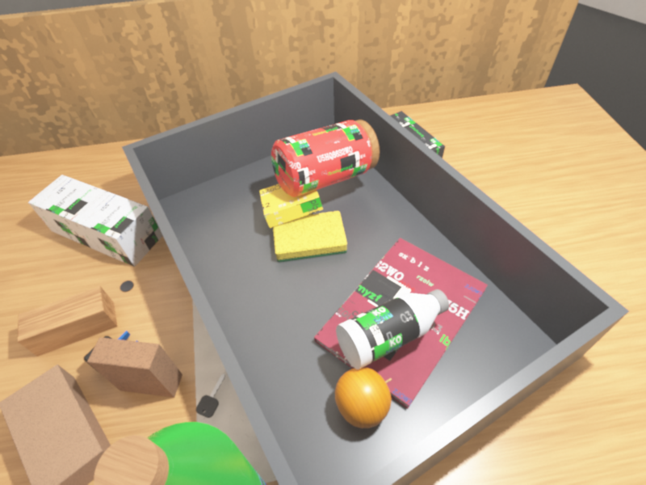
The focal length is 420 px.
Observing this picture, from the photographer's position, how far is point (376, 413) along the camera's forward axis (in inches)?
18.19

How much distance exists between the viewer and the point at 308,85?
763mm

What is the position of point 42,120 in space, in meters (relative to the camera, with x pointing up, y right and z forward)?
(0.270, -0.624, 0.939)

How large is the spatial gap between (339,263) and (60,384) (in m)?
0.396

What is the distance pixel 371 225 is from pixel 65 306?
0.461m

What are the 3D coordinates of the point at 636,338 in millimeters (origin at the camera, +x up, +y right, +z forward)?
(-127, 418, 563)

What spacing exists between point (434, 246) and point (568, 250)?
20.6cm

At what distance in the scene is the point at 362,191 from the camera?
75.2 centimetres

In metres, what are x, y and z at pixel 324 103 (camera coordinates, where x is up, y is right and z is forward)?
(0.265, 0.002, 0.808)

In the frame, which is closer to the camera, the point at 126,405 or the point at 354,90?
the point at 126,405

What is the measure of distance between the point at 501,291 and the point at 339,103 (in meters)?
0.446

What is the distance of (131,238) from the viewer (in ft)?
2.106

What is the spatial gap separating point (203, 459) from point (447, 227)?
516 millimetres

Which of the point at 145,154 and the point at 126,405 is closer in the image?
the point at 126,405

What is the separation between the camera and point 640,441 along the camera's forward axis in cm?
48.4

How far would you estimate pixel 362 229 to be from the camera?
0.696m

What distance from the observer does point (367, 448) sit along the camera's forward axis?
488 mm

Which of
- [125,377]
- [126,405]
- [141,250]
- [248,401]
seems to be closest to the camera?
[248,401]

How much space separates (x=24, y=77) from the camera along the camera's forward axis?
2.827ft

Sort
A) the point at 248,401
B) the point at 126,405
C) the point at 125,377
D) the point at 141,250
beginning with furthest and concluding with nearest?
1. the point at 141,250
2. the point at 126,405
3. the point at 125,377
4. the point at 248,401

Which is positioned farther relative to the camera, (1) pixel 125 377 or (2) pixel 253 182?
(2) pixel 253 182

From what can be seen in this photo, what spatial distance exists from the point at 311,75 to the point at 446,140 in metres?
0.345

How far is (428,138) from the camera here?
724mm
